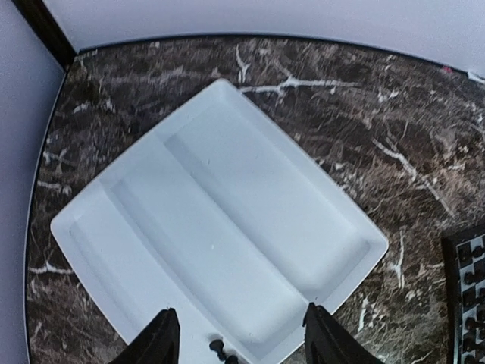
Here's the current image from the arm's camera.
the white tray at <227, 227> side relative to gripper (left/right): left
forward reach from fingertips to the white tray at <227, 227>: 16.8 centimetres
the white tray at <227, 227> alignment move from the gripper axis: left: 1.2 centimetres, then down: 6.7 centimetres
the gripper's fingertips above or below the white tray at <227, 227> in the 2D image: below
